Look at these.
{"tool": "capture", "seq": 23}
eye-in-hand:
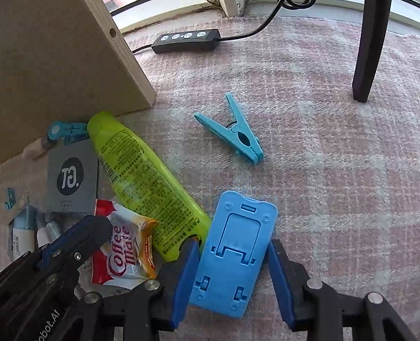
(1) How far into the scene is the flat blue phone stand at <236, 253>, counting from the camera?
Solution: 4.5 in
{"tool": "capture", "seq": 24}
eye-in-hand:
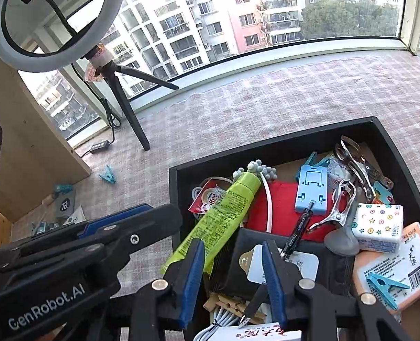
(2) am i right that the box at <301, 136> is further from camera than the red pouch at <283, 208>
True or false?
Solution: true
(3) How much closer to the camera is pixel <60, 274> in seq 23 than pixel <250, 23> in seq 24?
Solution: 12.1 in
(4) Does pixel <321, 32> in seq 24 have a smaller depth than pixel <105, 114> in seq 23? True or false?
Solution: false
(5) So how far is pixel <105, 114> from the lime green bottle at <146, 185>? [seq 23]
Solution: 2.9 in
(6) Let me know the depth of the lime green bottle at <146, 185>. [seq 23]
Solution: 5.6 in
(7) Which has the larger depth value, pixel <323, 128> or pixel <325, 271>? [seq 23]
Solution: pixel <323, 128>
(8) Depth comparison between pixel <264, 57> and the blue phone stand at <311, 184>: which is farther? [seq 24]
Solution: pixel <264, 57>
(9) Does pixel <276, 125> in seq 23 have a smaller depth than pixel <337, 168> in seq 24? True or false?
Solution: true
